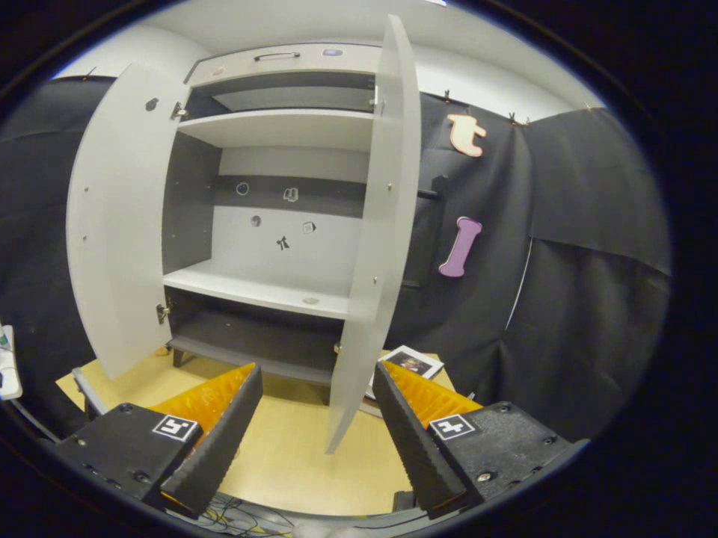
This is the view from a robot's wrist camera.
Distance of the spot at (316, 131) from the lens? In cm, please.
46.6 cm, roughly.
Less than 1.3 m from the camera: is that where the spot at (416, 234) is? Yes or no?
Yes
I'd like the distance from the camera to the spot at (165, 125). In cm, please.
It's about 30.5 cm away.
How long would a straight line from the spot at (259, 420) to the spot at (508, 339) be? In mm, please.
About 1113 mm apart.
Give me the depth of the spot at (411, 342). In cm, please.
Somewhere near 108.2 cm.
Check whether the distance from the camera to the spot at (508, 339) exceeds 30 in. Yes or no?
Yes
